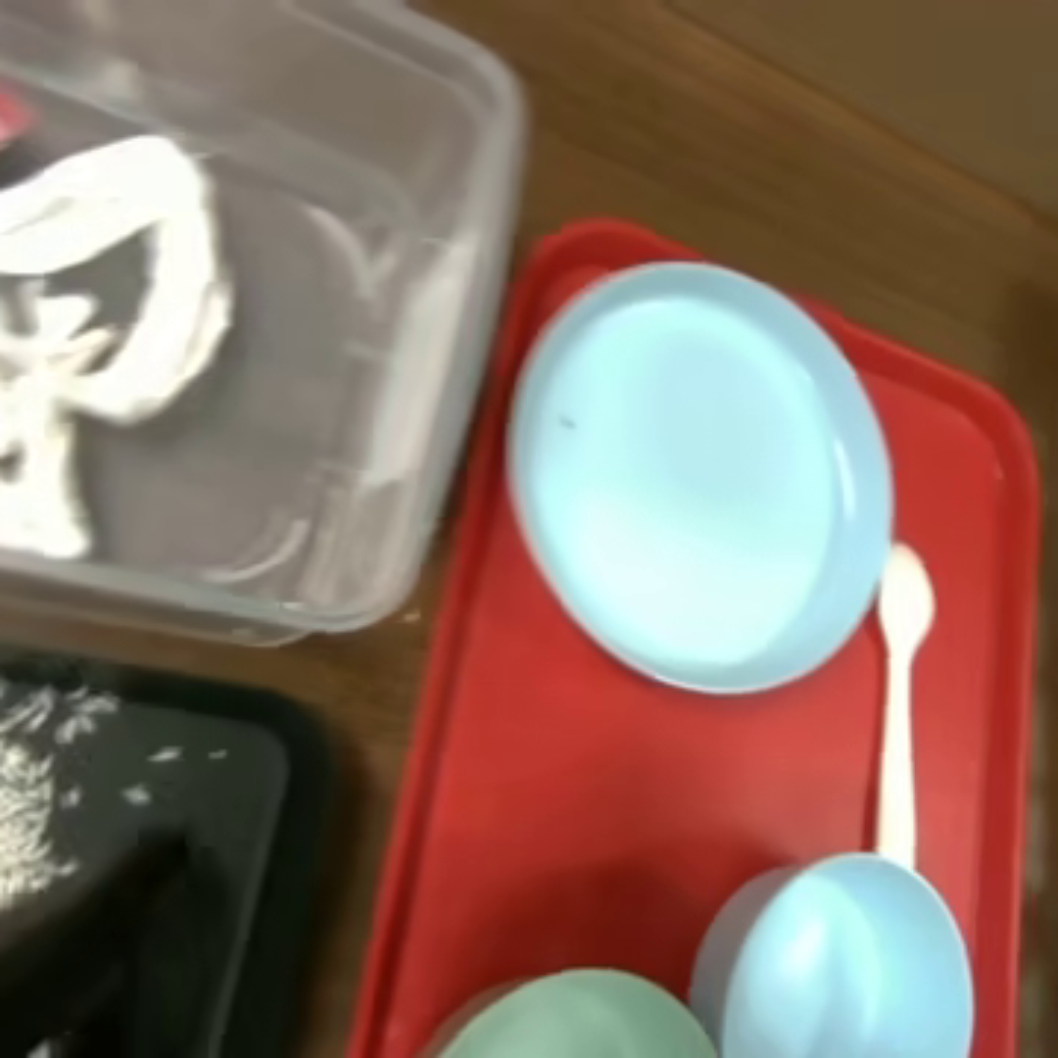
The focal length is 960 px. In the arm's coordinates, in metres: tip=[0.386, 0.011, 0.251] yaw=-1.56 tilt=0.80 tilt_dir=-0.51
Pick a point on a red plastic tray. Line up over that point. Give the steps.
Red plastic tray: at (612, 792)
Spot straight below the gripper: (302, 776)
Offset right in the image ~ 0.117 m
Offset up in the image ~ -0.007 m
Image right, in the arm's axes = (cos(yaw), sin(yaw)) = (cos(-1.56), sin(-1.56)) = (0.011, -1.000)
Image up, in the arm's axes = (-sin(yaw), cos(yaw)) = (1.000, 0.011)
Move = offset right * image right + offset up * image up = 0.117 * (0.011, -1.000) + (-0.007) * (1.000, 0.011) = (-0.006, -0.117) m
New position = tip + move = (0.386, 0.011) + (-0.006, -0.117) = (0.380, -0.106) m
Length of the move = sqrt((-0.006)**2 + (-0.117)**2) = 0.117 m
Lined up to begin with (within 0.02 m)? 0.117 >= 0.02, so no
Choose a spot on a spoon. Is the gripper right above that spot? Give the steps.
Spoon: at (906, 598)
Spot straight below the gripper: (302, 776)
Offset right in the image ~ 0.267 m
Offset up in the image ~ 0.080 m
Image right, in the arm's axes = (cos(yaw), sin(yaw)) = (cos(-1.56), sin(-1.56)) = (0.011, -1.000)
Image up, in the arm's axes = (-sin(yaw), cos(yaw)) = (1.000, 0.011)
Move = offset right * image right + offset up * image up = 0.267 * (0.011, -1.000) + 0.080 * (1.000, 0.011) = (0.083, -0.266) m
New position = tip + move = (0.386, 0.011) + (0.083, -0.266) = (0.469, -0.255) m
Length of the move = sqrt(0.083**2 + (-0.266)**2) = 0.279 m
Lined up (within 0.02 m)? 0.279 >= 0.02, so no
